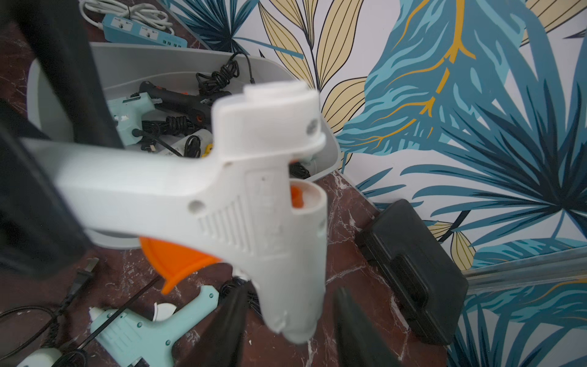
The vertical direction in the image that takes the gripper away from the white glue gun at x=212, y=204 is down.
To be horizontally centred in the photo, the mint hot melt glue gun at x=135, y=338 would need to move right.
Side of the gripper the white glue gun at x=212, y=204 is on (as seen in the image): left
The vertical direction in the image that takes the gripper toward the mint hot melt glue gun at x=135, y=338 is down.
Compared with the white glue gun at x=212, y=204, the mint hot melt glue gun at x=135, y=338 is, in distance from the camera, farther.
